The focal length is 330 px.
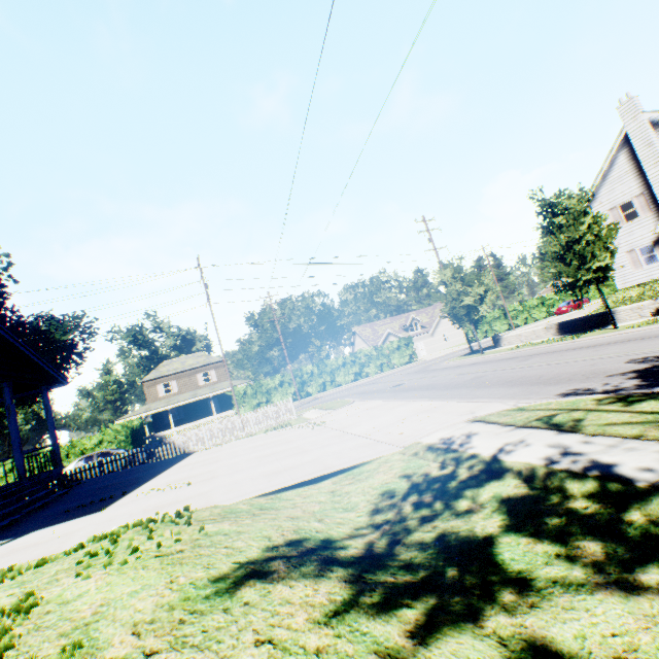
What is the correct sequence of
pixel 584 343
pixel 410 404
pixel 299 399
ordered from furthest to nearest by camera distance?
pixel 299 399, pixel 584 343, pixel 410 404

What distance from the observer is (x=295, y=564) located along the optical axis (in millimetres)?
3193

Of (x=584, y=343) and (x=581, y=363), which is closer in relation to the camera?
(x=581, y=363)

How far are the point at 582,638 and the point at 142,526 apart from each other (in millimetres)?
4956

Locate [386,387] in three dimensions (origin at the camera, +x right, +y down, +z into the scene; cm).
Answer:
(373, 380, 2152)

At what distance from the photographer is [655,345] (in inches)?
383

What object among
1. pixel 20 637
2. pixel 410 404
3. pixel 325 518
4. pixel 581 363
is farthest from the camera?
pixel 410 404

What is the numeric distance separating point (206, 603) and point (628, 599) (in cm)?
313

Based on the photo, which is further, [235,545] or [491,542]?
[235,545]

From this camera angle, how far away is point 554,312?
44.5m

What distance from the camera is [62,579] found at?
365 centimetres

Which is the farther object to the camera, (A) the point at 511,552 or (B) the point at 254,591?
(A) the point at 511,552

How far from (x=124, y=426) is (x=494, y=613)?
117ft

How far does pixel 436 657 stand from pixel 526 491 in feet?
8.74

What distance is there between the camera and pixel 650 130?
21938mm

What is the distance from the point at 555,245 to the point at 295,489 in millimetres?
17032

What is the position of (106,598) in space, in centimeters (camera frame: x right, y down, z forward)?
(-202, 244, 299)

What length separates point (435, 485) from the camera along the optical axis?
198 inches

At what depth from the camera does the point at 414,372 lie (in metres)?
26.5

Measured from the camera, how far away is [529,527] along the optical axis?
3.39 meters

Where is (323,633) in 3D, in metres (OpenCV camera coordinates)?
(-0.04, 2.12, 2.29)

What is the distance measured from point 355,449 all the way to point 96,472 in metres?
15.1

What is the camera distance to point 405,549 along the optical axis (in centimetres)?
366
